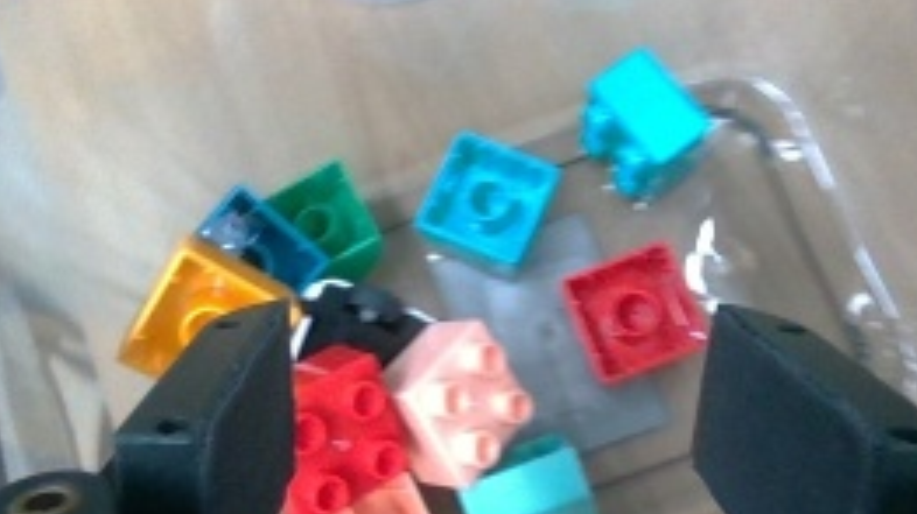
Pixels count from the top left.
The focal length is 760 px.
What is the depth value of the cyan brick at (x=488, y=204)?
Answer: The cyan brick at (x=488, y=204) sits about 22.8 centimetres away.
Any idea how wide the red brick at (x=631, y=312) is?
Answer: Something like 3.3 centimetres.
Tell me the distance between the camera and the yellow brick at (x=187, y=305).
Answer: Depth: 18.1 centimetres.
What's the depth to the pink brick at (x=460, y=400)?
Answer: It's 19.0 centimetres away.
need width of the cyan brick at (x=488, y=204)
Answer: I'd estimate 3.4 centimetres.
